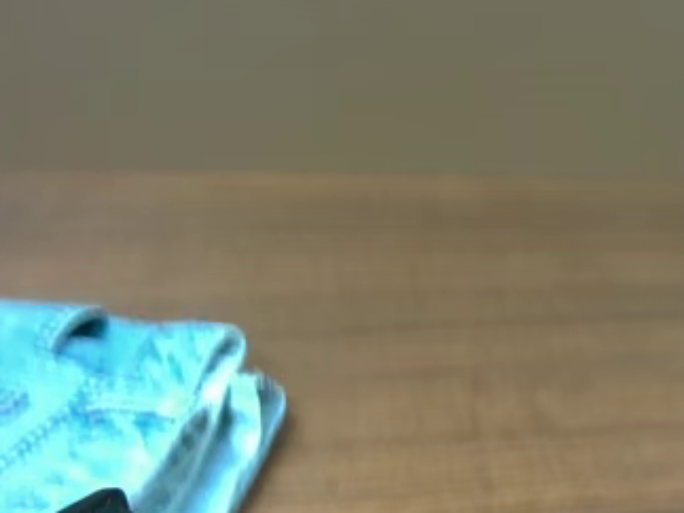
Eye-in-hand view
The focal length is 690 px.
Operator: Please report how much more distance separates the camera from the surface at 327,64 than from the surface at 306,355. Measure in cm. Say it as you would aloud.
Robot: Seventeen centimetres.
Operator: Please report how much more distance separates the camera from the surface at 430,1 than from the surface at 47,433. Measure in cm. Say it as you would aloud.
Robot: Twenty-four centimetres.
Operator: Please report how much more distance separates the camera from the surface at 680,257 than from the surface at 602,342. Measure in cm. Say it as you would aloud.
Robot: Nine centimetres.
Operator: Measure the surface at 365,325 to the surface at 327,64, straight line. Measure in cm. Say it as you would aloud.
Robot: Twenty-five centimetres.
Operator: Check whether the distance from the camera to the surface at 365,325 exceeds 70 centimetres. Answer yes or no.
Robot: No.
